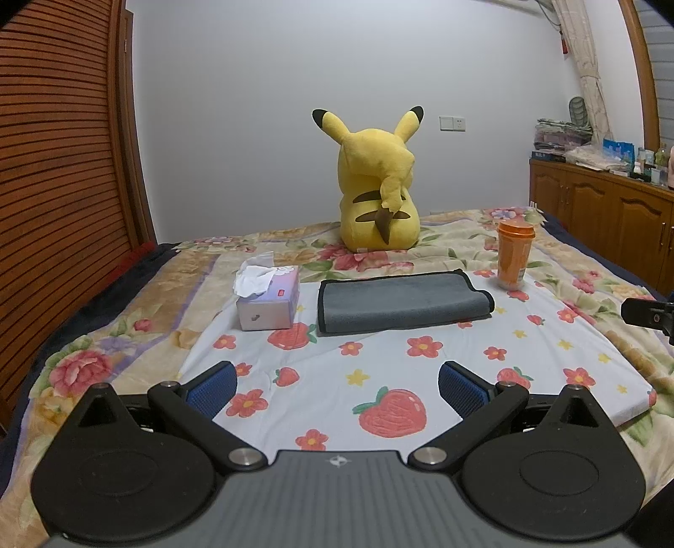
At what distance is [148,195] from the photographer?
1.679 meters

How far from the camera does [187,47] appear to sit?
128.9 cm

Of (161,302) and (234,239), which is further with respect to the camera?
(234,239)

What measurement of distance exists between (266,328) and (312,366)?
132mm

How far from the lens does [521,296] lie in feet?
1.802

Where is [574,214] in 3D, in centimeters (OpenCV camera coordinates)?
(131.9, -43.5, 136.9)

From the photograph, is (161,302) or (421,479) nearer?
(421,479)

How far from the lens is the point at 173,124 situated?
150.6 cm

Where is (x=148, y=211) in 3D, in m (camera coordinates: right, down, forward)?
(-1.219, -0.509, 1.668)

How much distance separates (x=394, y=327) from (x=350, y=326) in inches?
2.75

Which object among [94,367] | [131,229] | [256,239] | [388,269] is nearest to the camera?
[94,367]

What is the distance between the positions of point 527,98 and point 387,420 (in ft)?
7.156

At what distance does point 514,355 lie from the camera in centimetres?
39.5

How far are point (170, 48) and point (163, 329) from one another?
1.880 m

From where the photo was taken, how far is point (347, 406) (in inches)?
13.62

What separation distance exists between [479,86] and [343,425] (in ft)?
6.654

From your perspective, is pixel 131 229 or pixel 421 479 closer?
pixel 421 479

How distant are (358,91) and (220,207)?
3.514 ft

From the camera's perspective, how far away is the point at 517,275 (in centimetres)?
55.7

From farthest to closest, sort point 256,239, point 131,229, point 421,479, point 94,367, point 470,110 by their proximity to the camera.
1. point 470,110
2. point 256,239
3. point 131,229
4. point 94,367
5. point 421,479

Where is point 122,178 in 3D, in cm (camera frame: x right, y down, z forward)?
(-67.4, -34.7, 74.6)

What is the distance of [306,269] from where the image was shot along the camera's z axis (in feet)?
2.613

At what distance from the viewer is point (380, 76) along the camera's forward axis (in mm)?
1486
